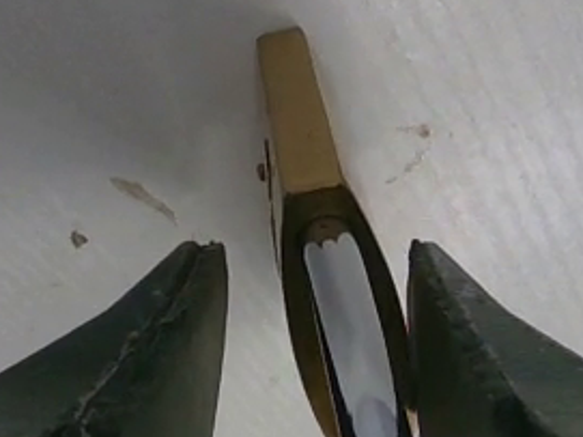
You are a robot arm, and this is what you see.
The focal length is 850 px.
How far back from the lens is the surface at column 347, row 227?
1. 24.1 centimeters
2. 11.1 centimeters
2
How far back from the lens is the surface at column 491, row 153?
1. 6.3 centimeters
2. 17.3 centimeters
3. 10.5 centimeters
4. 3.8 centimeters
2
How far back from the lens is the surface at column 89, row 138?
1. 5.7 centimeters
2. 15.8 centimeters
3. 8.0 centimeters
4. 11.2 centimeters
2
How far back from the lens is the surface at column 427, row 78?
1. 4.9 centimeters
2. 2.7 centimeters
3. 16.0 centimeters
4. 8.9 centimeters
3
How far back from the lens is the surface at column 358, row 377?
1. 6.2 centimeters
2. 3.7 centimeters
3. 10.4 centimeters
3
